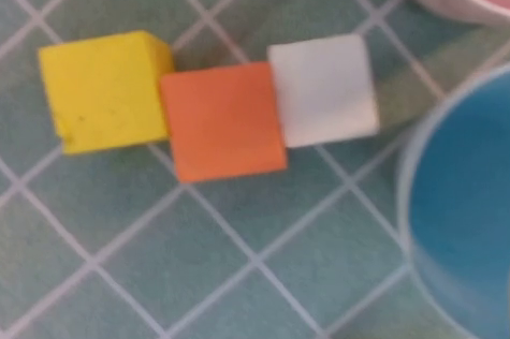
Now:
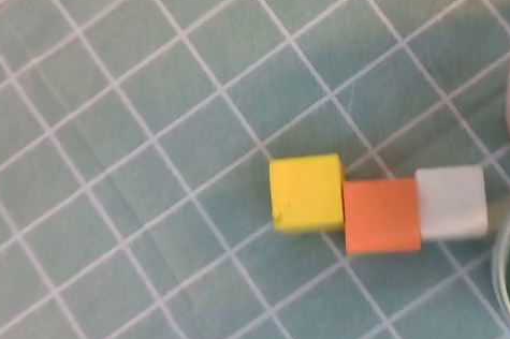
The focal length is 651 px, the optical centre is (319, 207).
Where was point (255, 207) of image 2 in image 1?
[45, 115]
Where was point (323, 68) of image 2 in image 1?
out of view
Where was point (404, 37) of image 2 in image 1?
out of view
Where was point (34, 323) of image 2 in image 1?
out of view
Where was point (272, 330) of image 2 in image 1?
[99, 287]
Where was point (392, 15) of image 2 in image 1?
out of view
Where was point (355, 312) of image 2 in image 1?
[212, 251]
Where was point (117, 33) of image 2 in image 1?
out of view
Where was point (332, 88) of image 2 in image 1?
out of view
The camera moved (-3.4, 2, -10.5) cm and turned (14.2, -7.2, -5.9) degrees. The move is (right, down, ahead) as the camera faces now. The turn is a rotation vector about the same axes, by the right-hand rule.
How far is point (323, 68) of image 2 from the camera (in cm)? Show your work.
Match in image 1: out of view, so can't triangulate
Depth ≈ 37.7 cm
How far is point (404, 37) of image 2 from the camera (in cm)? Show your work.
Match in image 1: out of view, so can't triangulate
Depth ≈ 37.4 cm
